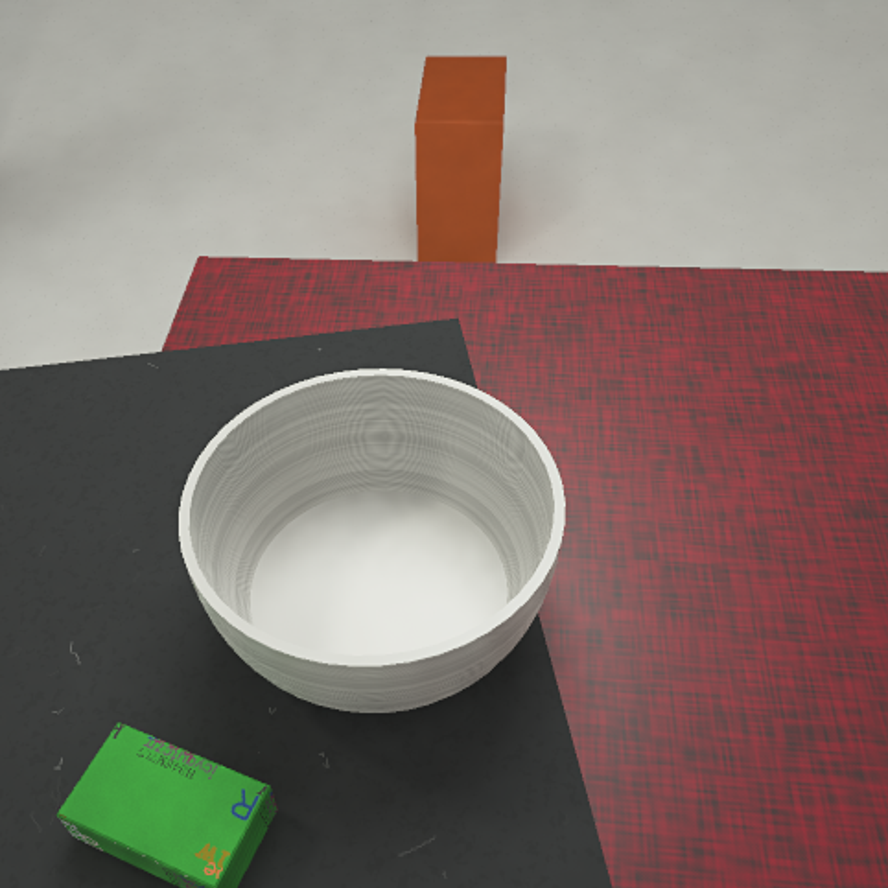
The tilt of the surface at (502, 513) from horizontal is 67°.
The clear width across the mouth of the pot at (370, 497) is 14.9 centimetres.
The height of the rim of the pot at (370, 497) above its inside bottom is 6.4 centimetres.
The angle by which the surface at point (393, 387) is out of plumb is 1°.
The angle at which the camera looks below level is 46°.
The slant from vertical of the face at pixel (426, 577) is 90°.
